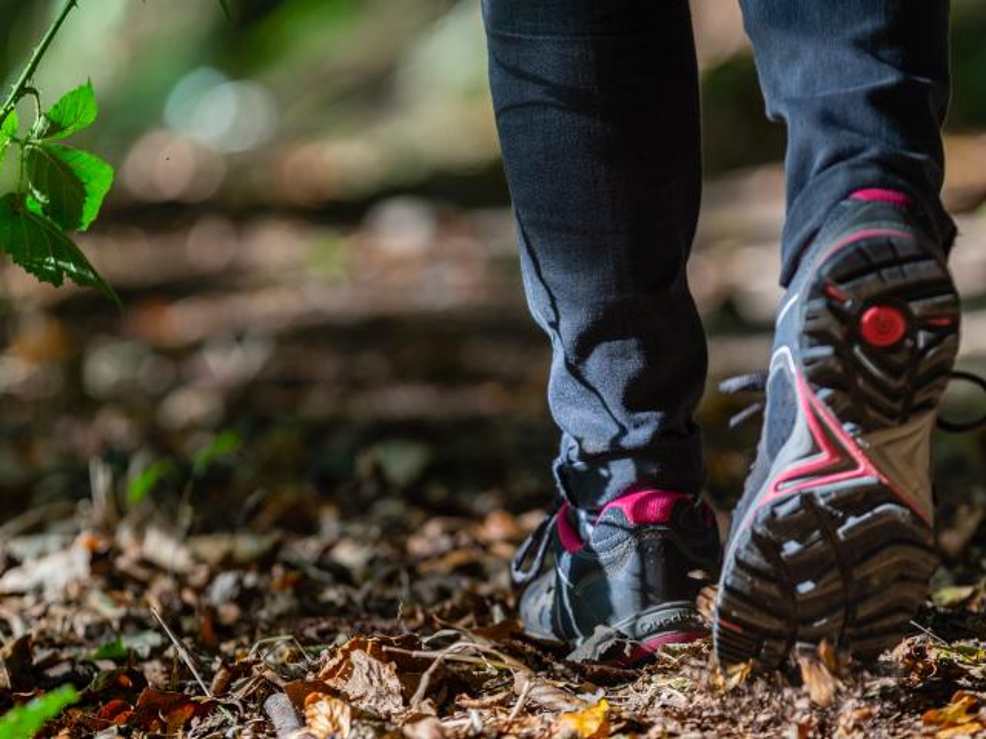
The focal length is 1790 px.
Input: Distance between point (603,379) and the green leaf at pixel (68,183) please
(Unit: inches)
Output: approximately 12.9in
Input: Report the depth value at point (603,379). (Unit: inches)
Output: approximately 41.8in
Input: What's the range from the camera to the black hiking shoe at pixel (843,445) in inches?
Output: approximately 34.9in
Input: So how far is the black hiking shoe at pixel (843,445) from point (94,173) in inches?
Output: approximately 17.1in
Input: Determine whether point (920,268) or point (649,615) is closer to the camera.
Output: point (920,268)
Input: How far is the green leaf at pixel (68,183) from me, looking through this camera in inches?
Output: approximately 39.2in
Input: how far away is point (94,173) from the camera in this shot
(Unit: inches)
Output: approximately 39.2in
